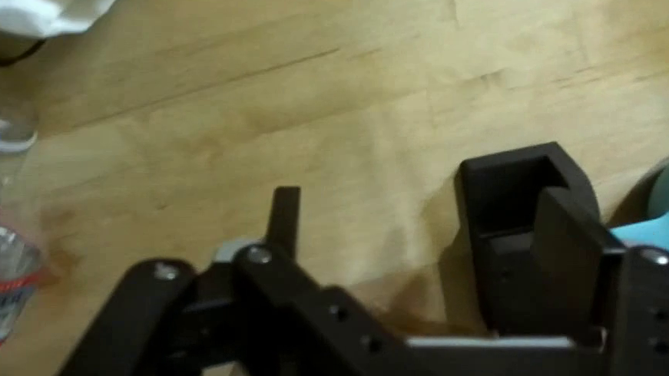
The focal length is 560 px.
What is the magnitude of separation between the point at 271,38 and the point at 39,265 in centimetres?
13.8

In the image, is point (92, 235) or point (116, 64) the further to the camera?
point (92, 235)

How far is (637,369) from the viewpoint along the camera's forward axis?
0.082 meters

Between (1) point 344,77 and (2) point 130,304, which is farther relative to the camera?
(1) point 344,77

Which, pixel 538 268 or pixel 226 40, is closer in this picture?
pixel 226 40

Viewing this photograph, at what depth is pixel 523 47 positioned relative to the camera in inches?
9.34

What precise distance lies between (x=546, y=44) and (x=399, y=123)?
0.227 ft

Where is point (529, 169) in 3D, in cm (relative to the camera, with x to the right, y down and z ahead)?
(8.6, -0.9, 25.2)

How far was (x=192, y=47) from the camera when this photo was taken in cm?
21.3

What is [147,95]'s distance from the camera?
0.218 meters

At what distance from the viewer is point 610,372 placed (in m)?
0.083

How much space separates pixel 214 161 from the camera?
0.236 metres

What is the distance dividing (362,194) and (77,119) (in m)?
0.124

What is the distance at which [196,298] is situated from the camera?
0.370 ft

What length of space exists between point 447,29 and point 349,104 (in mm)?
50

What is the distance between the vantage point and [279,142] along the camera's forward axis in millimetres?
237

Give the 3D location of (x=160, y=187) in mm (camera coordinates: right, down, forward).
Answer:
(-74, 0, 237)
